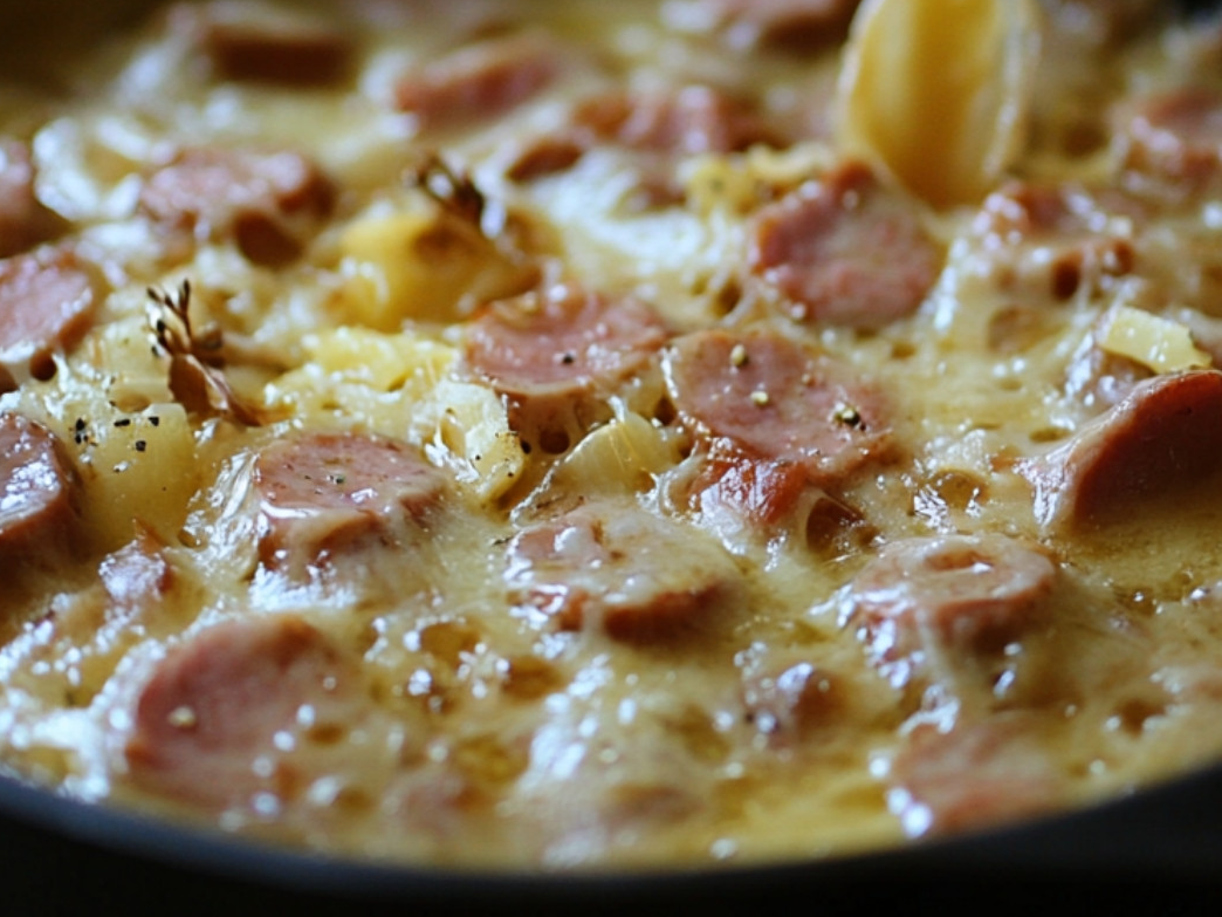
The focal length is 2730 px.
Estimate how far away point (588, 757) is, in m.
0.341
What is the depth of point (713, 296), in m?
0.419
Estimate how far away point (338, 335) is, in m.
0.405
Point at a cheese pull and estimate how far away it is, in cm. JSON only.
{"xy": [951, 12], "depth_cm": 44.8}
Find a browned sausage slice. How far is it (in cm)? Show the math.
Pixel: (244, 713)
Endpoints: (128, 764), (352, 665)
Size in the image = sqrt((352 - 128)^2 + (764 - 665)^2) = 245 px
Real size: about 3.1 cm
Distance from the camera = focal length * real size / size in the image = 2730 * 3.1 / 245 = 34.5 cm
